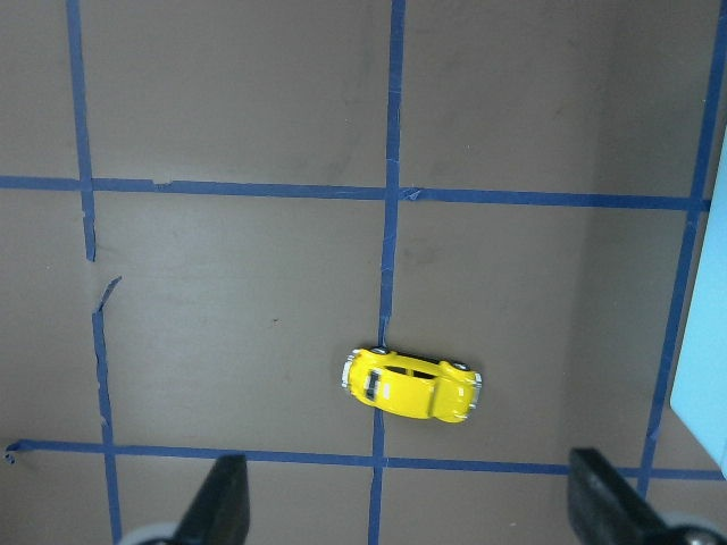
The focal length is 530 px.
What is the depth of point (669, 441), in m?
0.461
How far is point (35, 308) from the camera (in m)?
0.454
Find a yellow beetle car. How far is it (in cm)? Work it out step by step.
Location: (415, 386)
Edges: (344, 372), (477, 398)
Size in pixels = sqrt((477 - 344)^2 + (398 - 372)^2) = 136 px
Actual size: about 11.4 cm
Distance = focal length * actual size / size in pixels = 530 * 11.4 / 136 = 44.4 cm
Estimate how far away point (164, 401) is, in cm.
47.0
